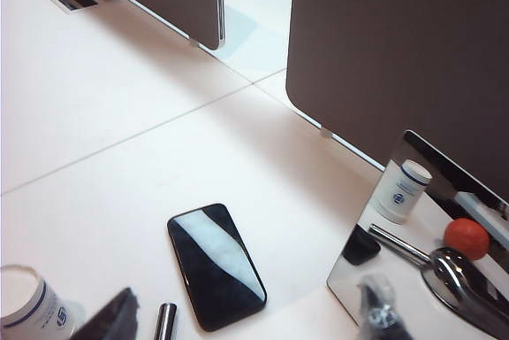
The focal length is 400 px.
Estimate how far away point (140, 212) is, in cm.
54.8
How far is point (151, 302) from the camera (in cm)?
45.7
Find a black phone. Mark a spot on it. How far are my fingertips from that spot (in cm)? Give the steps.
Where the fingertips would meet: pixel (250, 291), depth ≈ 9.6 cm
Black phone: pixel (226, 291), depth ≈ 46.3 cm
Forward = object depth - fingertip depth = 46.3 - 9.6 = 36.7 cm
Right of the fingertips ≈ -6.1 cm
Down from the fingertips ≈ 14.2 cm
Total distance = √(forward² + right² + down²) = √(36.7² + (-6.1)² + 14.2²) = 39.8 cm
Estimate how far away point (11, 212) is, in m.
0.532
